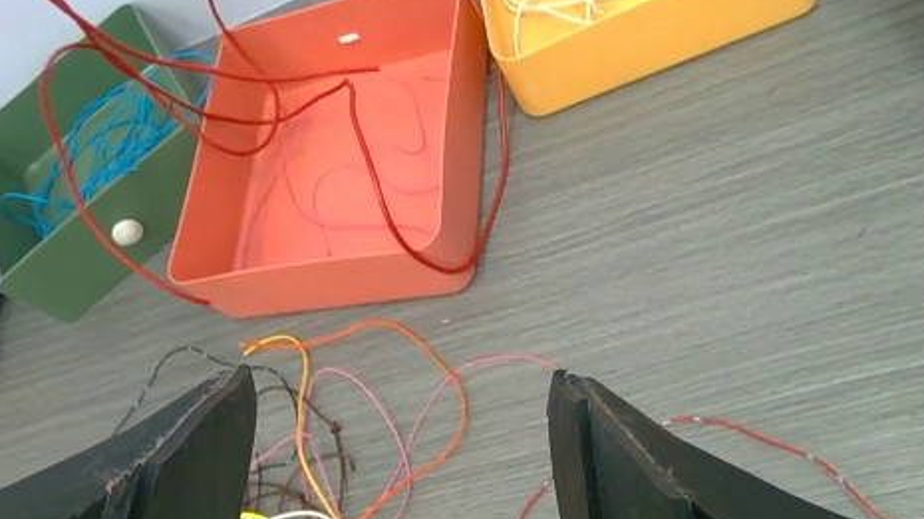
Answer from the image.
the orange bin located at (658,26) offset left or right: 13.5 centimeters to the right
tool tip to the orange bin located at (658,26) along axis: 31.0 centimeters
